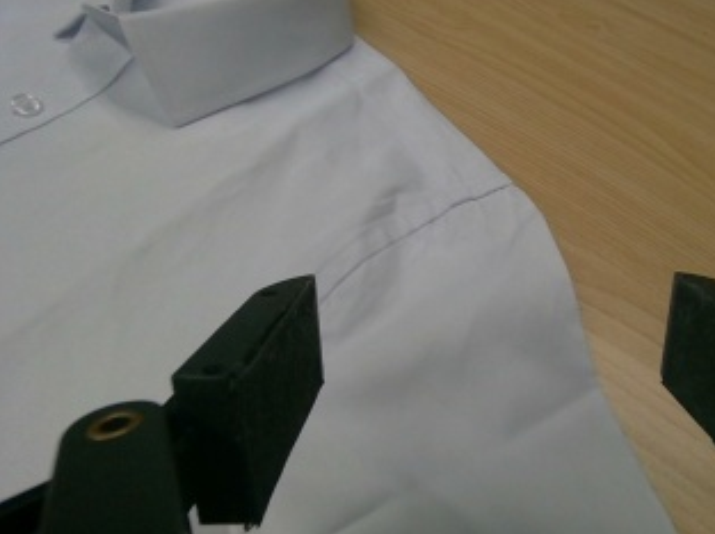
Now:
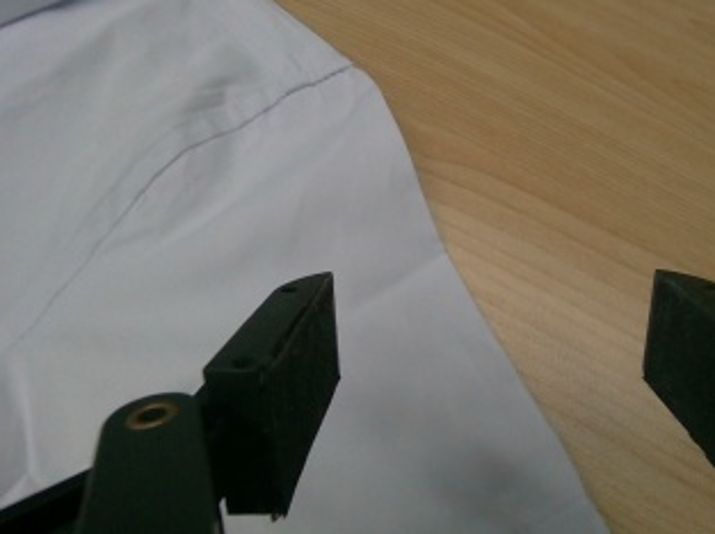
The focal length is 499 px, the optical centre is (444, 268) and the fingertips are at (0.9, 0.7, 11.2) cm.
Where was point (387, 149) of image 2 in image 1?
[549, 275]
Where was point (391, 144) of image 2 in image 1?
[555, 275]
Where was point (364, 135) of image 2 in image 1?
[524, 257]
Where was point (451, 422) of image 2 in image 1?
out of view
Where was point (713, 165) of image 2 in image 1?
out of view
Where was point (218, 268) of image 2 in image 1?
[391, 380]
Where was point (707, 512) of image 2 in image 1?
out of view
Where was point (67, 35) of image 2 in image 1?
[259, 131]
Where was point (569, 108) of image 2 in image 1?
[712, 240]
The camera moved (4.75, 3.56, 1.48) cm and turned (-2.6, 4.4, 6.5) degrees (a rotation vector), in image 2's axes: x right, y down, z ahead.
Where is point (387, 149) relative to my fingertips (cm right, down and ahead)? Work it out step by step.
Same point in image 1: (549, 275)
Lens distortion: small
With the camera's turn undone = (549, 275) rotated by (2.6, -4.4, -6.5) degrees = (509, 243)
Parallax in x = 509 - 387 = 122 px
Pixels from centre = 509 - 444 = 65 px
Depth = (focal length * move right - pixels from centre * move ahead) / parallax = (499 * 4.75 - 65 * 1.48) / 122 = (2370.25 - 96.2) / 122 = 2274.05 / 122 = 18.6 cm
Right of the camera = (x - centre x) * depth / focal length = (387 - 444) * 18.6 / 499 = -2.1 cm
Down from the camera = (y - centre y) * depth / focal length = (149 - 268) * 18.6 / 499 = -4.4 cm
Offset = (right, down, depth) - fingertips = (-2.1, -4.4, 18.6) - (0.9, 0.7, 11.2) = (-3.0, -5.1, 7.4) cm
If I closed now, would that point be between the fingertips? no
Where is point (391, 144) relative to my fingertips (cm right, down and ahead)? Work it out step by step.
Same point in image 1: (555, 275)
Lens distortion: small
With the camera's turn undone = (555, 275) rotated by (2.6, -4.4, -6.5) degrees = (514, 242)
Parallax in x = 514 - 391 = 123 px
Pixels from centre = 514 - 444 = 70 px
Depth = (focal length * move right - pixels from centre * move ahead) / parallax = (499 * 4.75 - 70 * 1.48) / 123 = (2370.25 - 103.6) / 123 = 2266.65 / 123 = 18.4 cm
Right of the camera = (x - centre x) * depth / focal length = (391 - 444) * 18.4 / 499 = -2.0 cm
Down from the camera = (y - centre y) * depth / focal length = (144 - 268) * 18.4 / 499 = -4.6 cm
Offset = (right, down, depth) - fingertips = (-2.0, -4.6, 18.4) - (0.9, 0.7, 11.2) = (-2.9, -5.3, 7.2) cm
If I closed now, would that point be between the fingertips? no
